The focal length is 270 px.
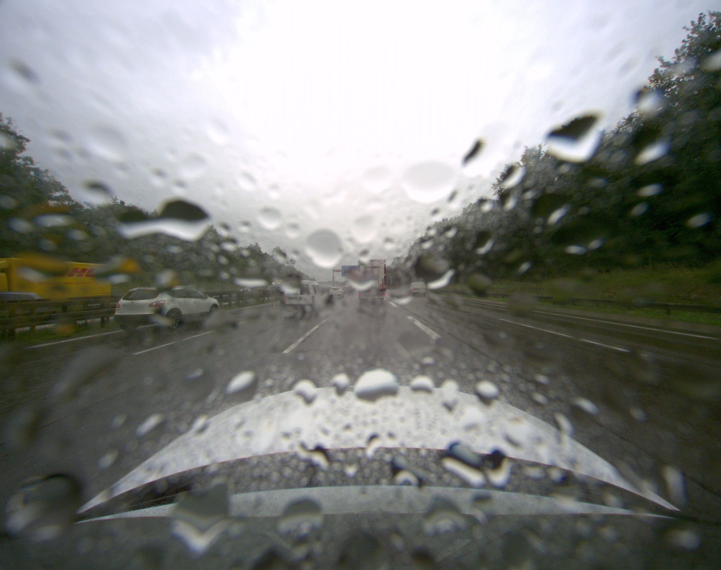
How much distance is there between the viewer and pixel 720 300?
1231 cm

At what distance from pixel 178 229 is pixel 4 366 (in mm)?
77253

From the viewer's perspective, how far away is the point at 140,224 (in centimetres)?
5970

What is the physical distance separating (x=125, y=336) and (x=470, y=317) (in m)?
13.2

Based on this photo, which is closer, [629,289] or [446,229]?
[629,289]

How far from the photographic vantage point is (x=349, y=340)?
772 cm

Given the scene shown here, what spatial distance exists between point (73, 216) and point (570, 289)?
115561mm

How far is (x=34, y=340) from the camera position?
8.44 metres

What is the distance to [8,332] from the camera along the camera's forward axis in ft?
26.7

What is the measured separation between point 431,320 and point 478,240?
4882cm

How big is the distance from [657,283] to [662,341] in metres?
12.7

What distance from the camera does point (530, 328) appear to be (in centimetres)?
927

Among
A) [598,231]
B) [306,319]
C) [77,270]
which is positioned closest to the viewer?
[306,319]

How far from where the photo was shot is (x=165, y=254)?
67013mm

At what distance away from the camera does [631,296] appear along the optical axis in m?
15.8

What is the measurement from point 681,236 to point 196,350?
30.9 m

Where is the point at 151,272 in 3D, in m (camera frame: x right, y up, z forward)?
(-46.13, 2.38, 58.13)

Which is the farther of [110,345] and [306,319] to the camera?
[306,319]

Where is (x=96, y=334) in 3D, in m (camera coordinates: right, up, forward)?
(-9.21, -1.73, 9.22)

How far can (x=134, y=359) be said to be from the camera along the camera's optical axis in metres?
8.93

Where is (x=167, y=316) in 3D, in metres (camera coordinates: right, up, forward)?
(-7.11, -1.19, 9.68)

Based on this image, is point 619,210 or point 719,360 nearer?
point 719,360

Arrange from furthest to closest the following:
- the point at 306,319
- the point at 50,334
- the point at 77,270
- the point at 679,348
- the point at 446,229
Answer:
the point at 446,229
the point at 77,270
the point at 306,319
the point at 50,334
the point at 679,348
